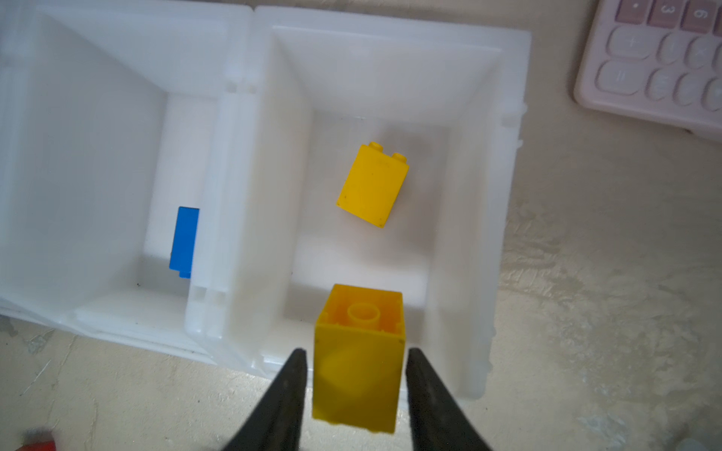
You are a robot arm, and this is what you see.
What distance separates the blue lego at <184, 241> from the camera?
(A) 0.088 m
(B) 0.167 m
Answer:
B
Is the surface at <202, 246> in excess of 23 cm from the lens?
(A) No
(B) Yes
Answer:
A
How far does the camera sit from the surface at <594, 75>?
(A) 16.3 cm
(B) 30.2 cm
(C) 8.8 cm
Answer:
A
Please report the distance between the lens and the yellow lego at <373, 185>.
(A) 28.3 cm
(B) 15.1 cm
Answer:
B
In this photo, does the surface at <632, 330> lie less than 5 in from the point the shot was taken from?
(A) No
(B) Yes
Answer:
A
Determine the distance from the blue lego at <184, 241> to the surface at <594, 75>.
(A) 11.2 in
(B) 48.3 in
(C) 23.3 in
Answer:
A
